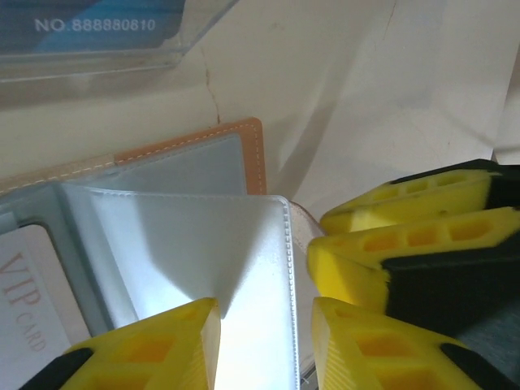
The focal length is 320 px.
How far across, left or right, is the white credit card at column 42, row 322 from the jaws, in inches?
2.4 in left
